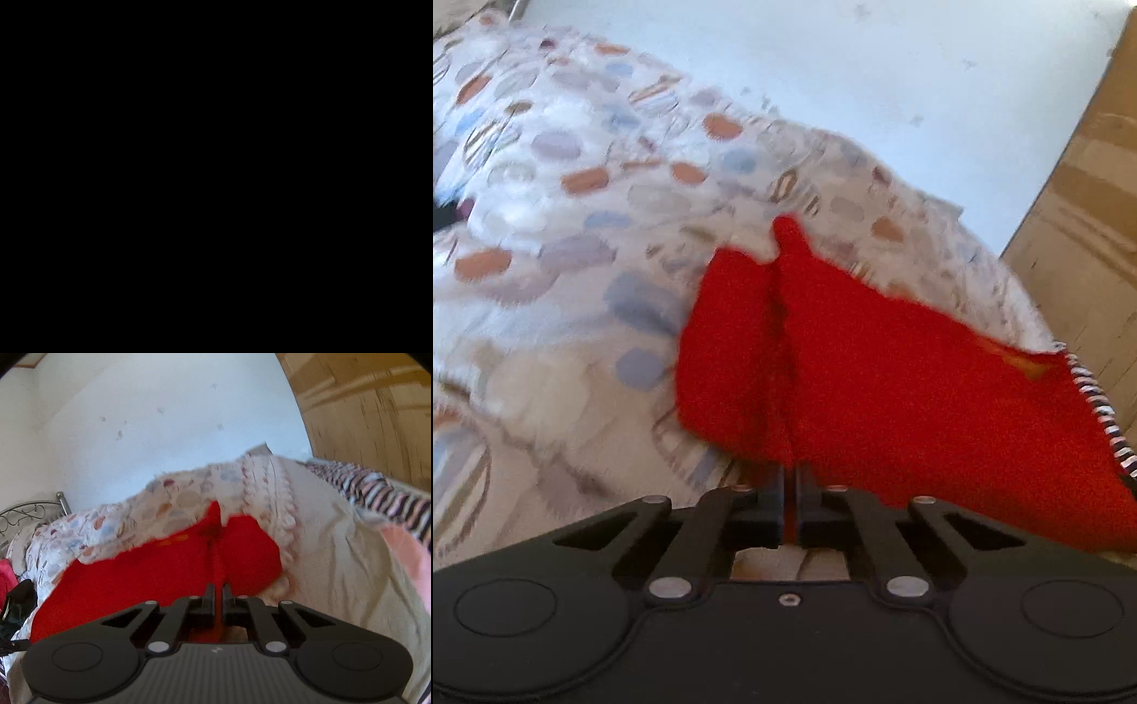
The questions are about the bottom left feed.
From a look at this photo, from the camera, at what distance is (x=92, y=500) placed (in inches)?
61.22

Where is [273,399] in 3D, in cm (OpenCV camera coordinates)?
(38.5, -98.7, 110.1)

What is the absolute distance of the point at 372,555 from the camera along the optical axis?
6.25 inches

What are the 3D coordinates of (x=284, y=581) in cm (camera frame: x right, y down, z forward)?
(6.3, 3.8, 17.8)

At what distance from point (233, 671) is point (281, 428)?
58.23 inches

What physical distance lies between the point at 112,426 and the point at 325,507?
164.6 cm

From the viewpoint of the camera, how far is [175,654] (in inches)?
2.05

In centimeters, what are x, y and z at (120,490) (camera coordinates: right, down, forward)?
(-81.6, -41.7, 149.8)

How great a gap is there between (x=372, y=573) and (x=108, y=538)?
67.5 centimetres

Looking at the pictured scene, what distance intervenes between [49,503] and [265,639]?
211.7cm

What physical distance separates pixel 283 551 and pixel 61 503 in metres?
2.103

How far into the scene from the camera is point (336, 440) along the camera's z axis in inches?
32.58

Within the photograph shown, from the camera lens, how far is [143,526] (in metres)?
0.533

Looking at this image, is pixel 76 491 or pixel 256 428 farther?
pixel 76 491

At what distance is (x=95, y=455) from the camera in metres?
1.366

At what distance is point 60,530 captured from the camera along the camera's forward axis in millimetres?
702

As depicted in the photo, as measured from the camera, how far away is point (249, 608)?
3.51 inches

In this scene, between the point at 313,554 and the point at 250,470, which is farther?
the point at 250,470

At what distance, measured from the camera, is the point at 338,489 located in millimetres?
457

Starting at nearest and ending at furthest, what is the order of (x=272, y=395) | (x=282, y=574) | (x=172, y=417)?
(x=282, y=574)
(x=272, y=395)
(x=172, y=417)

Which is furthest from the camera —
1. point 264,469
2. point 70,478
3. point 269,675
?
point 70,478

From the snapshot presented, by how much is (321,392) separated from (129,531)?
1101 millimetres

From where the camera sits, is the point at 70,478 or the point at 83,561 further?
the point at 70,478
